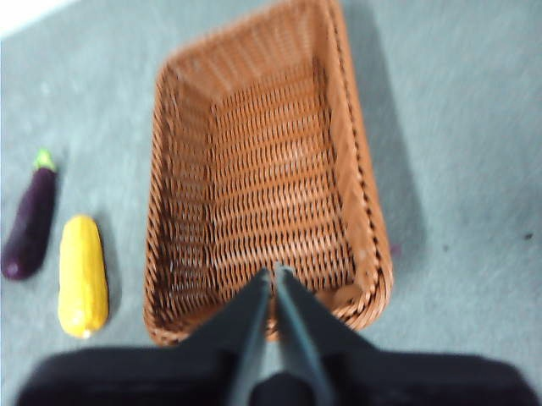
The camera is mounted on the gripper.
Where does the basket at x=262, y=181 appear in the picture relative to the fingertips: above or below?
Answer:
above
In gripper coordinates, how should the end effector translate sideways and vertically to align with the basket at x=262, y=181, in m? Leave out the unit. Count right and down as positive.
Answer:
-0.013, 0.039
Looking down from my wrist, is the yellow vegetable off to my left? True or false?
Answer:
true
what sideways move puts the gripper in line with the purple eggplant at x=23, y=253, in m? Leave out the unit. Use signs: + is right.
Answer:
-0.293
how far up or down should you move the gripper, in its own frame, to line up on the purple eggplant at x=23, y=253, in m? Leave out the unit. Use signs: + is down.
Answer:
0.143
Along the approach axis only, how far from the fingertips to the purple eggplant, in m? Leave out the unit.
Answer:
0.277
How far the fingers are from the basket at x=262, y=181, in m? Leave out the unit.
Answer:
0.230
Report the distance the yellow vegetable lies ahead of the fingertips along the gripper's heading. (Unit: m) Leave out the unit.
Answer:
0.195
